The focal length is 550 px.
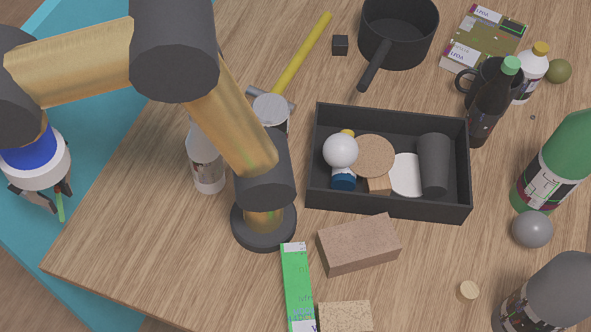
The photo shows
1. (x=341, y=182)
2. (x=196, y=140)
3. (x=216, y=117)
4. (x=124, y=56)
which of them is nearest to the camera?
(x=124, y=56)

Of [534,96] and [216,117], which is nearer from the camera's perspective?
[216,117]

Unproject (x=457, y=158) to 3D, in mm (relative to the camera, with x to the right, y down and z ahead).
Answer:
(325, -15, 1112)

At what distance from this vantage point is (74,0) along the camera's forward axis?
32.69 inches

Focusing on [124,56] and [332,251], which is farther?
[332,251]

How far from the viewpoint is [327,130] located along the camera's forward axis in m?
1.151

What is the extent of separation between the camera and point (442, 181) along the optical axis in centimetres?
103.1

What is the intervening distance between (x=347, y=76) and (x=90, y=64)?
74.3 cm

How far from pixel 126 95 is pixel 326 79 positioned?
427 mm

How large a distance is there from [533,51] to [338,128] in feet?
1.372

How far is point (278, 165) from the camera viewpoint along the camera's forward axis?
82.8 centimetres

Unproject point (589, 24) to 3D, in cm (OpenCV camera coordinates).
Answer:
(71.5, -34.4, 134.7)

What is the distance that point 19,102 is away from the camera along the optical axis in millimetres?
566

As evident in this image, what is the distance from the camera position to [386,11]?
130.6 centimetres

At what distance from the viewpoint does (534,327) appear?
0.832 meters

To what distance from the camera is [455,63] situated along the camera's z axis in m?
1.226

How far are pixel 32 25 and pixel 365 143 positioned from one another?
0.600 metres
